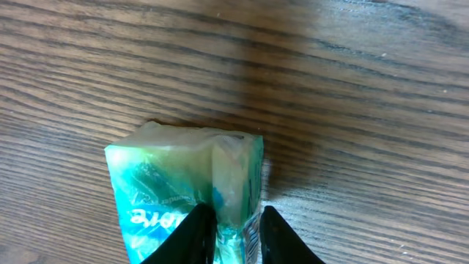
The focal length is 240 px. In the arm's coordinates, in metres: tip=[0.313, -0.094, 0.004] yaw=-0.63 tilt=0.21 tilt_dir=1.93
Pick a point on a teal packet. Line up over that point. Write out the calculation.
Teal packet: pixel (179, 167)
Spot straight below the gripper: (232, 216)
Error right in the image ≈ -0.018 m
Error up in the image ≈ 0.023 m
Image right, in the arm's axes = (cos(yaw), sin(yaw)) = (cos(-0.63), sin(-0.63)) = (0.808, -0.589)
Image up, in the arm's axes = (-sin(yaw), cos(yaw)) = (0.589, 0.808)
Move = error right × image right + error up × image up = -0.018 × (0.808, -0.589) + 0.023 × (0.589, 0.808) = (-0.001, 0.029) m
New position = tip + move = (0.313, -0.094) + (-0.001, 0.029) = (0.312, -0.065) m
Distance to move = √((-0.001)² + 0.029²) = 0.029 m
Already lined up (within 0.02 m)? 0.029 ≥ 0.02, so no
